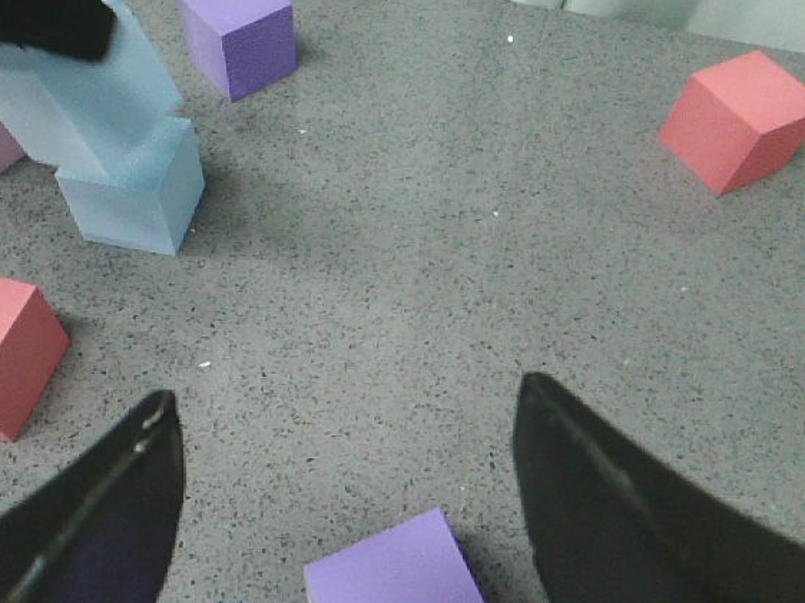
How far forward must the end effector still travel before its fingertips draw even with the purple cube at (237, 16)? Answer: 41.1 cm
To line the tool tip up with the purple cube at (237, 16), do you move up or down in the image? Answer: up
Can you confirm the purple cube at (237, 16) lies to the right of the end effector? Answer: no
